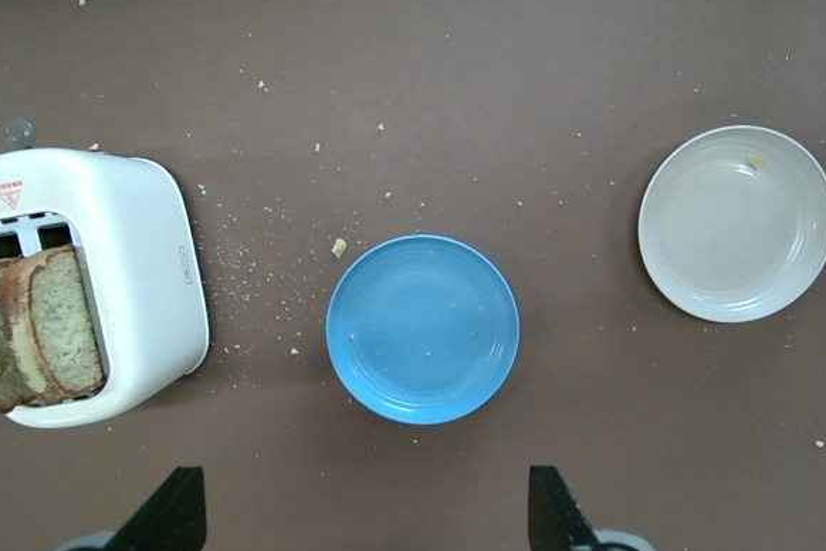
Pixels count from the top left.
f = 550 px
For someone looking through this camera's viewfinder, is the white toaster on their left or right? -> left
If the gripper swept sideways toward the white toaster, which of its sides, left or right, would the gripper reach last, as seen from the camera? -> left
